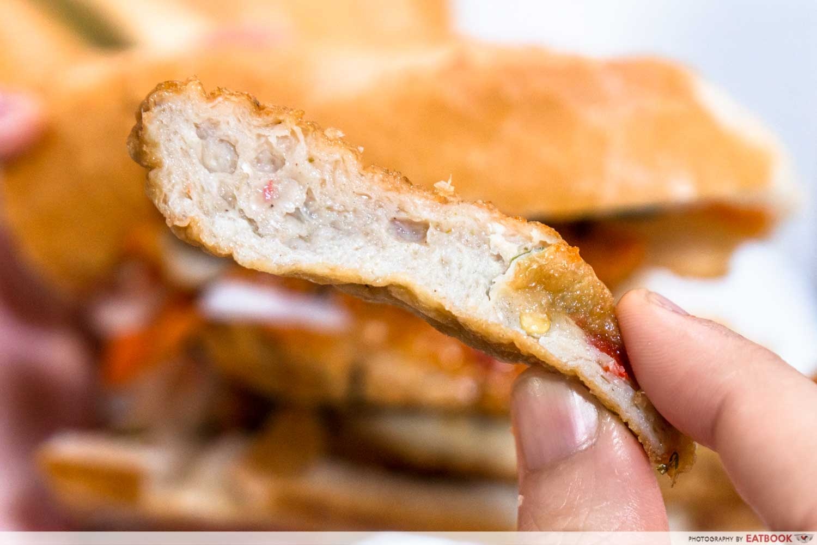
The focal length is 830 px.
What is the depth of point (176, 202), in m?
0.081
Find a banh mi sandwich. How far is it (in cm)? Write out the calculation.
Pixel: (376, 347)
Opposite edges: (67, 290), (776, 158)
Apparent size = √((776 - 67)² + (290 - 158)²) = 721 px
Real size ≈ 14.0 cm
Depth = focal length · real size / apparent size = 830 · 14.0 / 721 = 16.1 cm
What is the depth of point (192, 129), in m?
0.082
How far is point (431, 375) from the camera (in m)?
0.146
